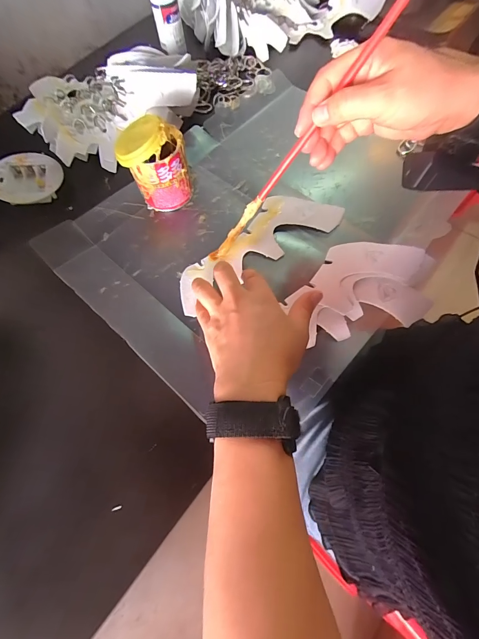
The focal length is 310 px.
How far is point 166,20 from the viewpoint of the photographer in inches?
18.18

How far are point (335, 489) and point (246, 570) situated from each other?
21.9cm

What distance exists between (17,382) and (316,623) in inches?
21.17

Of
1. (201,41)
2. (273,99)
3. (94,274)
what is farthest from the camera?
(201,41)

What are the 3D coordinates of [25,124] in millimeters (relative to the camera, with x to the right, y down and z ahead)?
(-281, -256, 409)

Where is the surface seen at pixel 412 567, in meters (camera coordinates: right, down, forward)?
(0.121, 0.174, 0.218)

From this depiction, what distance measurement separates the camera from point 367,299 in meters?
0.316

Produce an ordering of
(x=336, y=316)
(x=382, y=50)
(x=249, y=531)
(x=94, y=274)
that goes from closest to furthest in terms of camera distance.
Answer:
1. (x=249, y=531)
2. (x=382, y=50)
3. (x=336, y=316)
4. (x=94, y=274)

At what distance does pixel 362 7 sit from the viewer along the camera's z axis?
1.673 feet

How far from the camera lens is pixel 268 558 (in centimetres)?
16.1

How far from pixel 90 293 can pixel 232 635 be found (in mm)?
309

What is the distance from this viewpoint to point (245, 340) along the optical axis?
0.750 ft

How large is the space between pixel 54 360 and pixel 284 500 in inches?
20.08

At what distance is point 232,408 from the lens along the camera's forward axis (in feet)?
0.650

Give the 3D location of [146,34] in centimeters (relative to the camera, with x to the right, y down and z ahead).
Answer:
(-17.2, -52.7, 57.6)

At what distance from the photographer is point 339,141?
0.283 m

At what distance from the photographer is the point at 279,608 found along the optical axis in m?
0.150

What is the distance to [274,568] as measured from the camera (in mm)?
160

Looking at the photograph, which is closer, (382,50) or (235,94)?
(382,50)

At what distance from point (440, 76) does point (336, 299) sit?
0.600 feet

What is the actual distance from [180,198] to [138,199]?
63 mm

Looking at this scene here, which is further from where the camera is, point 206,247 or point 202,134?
point 202,134

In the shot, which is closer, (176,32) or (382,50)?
(382,50)
